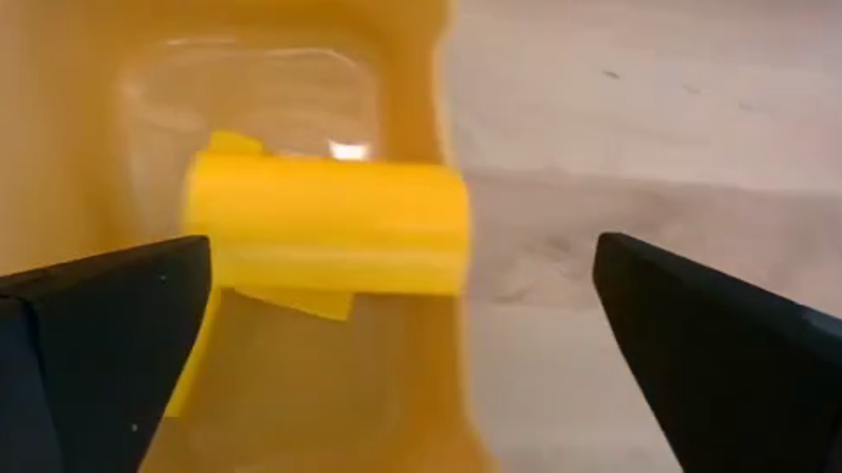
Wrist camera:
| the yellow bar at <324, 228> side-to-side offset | Left 17 millimetres. |
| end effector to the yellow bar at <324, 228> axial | 26 millimetres. |
